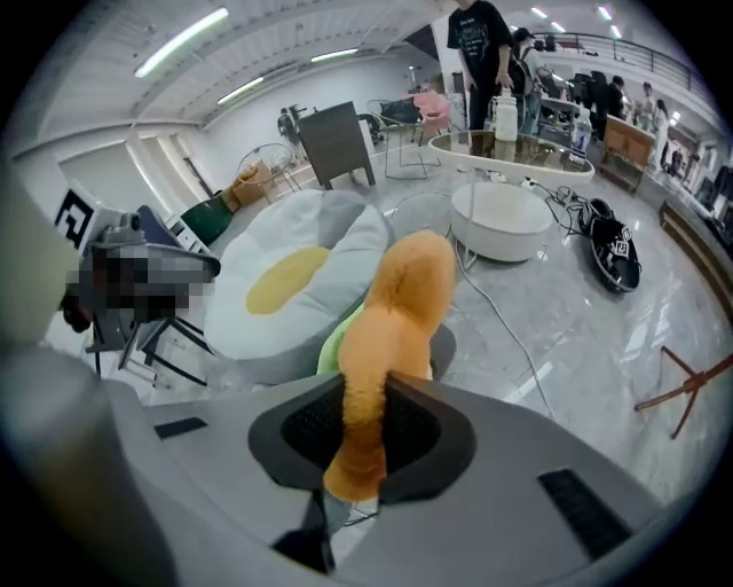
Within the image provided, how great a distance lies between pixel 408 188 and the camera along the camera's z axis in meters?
1.274

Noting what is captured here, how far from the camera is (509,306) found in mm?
532

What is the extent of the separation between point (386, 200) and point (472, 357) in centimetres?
118.6

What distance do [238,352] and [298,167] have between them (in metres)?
4.882

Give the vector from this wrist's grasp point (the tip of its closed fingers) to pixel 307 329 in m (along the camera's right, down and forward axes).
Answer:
(-0.166, 0.066, 0.372)

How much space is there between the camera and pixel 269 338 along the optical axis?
50.0 centimetres

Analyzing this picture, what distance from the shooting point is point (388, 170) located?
66.13 inches

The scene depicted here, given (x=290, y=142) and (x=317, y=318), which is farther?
(x=290, y=142)

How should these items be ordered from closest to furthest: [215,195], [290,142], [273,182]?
[215,195] → [273,182] → [290,142]

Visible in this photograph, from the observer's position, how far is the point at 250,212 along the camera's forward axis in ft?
8.070

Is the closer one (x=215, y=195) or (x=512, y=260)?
(x=512, y=260)

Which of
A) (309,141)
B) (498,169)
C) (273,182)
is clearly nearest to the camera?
(498,169)

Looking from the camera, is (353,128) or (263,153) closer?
(353,128)

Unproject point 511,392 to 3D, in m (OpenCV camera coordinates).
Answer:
(0.430, 0.311, 0.380)

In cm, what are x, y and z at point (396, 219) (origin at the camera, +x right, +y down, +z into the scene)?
(18.6, -43.4, 103.6)

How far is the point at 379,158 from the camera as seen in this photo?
213.1 centimetres

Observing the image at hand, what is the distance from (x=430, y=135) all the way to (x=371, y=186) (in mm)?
2166

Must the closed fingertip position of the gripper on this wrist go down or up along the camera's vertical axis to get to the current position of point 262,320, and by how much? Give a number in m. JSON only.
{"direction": "down", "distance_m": 0.059}

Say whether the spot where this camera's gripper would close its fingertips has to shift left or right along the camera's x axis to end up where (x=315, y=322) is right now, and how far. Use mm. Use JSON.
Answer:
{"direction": "left", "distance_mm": 144}

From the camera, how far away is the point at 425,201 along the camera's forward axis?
1.092m

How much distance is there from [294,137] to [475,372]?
5.919 metres

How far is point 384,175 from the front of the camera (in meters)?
1.599

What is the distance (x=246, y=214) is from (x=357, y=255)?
2996 millimetres

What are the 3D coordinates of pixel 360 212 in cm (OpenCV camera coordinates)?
(-3.0, -32.4, 70.3)

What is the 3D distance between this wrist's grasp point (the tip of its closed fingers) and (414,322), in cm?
5.0

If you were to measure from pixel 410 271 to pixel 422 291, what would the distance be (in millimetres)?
16

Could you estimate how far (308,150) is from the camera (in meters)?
1.118
